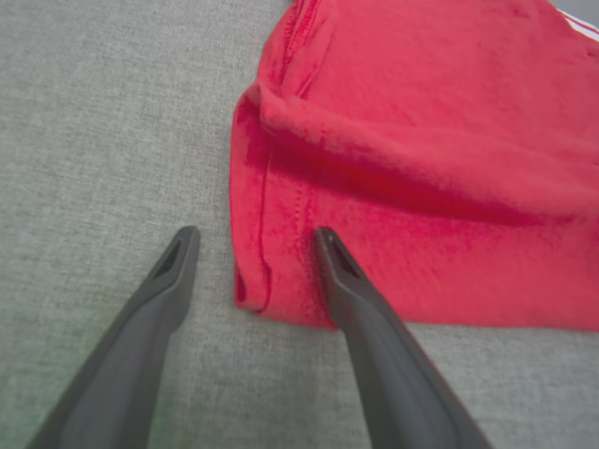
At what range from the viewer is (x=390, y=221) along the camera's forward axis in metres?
0.118

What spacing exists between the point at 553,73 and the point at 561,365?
6.85 inches

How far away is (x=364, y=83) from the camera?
148 millimetres

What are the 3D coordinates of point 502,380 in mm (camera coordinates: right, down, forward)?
(68, 53, 109)

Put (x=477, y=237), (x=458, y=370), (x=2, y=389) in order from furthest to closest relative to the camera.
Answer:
1. (x=477, y=237)
2. (x=458, y=370)
3. (x=2, y=389)

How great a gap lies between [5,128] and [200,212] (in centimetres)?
7.4

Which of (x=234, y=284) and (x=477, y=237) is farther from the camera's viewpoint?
(x=477, y=237)

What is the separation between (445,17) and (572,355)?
0.624 feet

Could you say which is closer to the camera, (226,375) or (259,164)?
(226,375)

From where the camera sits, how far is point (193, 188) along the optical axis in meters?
0.102

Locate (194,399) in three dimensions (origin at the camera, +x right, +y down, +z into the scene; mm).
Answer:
(-28, 48, 82)

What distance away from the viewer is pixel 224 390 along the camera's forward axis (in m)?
0.084

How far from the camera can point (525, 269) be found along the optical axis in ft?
0.419

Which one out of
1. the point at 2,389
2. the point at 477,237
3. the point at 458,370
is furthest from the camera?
the point at 477,237

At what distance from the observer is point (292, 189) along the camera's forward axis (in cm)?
11.1

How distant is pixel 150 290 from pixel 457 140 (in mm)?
127

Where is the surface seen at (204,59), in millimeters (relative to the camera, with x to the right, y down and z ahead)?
(-41, -72, 127)

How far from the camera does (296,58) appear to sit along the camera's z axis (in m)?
0.138

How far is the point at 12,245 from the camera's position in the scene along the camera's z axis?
0.263 feet

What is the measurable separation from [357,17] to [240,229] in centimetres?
14.4

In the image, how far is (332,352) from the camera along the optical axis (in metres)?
0.096

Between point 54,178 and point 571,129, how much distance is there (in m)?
0.245

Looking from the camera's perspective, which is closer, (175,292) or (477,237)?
(175,292)
